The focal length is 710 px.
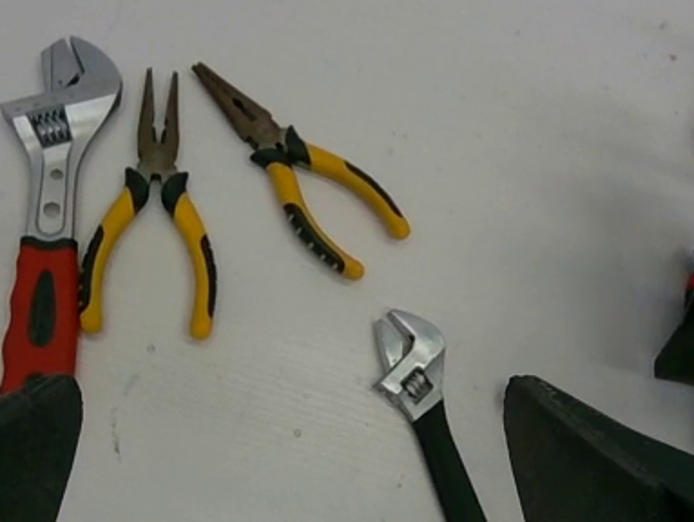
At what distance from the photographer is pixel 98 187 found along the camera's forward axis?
1.300ft

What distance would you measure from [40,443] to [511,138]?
408 mm

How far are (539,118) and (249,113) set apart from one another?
0.654 feet

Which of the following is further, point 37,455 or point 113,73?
point 113,73

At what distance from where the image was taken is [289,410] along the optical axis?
0.386 metres

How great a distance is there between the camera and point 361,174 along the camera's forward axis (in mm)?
428

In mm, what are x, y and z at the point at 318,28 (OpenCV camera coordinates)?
(-19, -149, 467)

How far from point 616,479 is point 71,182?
35.5cm

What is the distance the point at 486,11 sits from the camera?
0.508 metres

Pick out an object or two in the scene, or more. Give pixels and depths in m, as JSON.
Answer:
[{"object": "red-handled adjustable wrench", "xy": [46, 241], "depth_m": 0.367}, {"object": "black-handled adjustable wrench", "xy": [444, 470], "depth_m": 0.390}]

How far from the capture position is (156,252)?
394mm

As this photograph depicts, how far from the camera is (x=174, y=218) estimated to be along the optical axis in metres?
0.394

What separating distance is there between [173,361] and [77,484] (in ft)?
0.261

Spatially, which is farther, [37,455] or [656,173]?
[656,173]

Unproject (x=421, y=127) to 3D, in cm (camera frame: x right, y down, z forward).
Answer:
(4.7, -8.5, 46.5)

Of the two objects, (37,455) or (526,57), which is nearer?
(37,455)

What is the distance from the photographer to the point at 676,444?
44.4cm

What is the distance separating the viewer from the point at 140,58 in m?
0.428
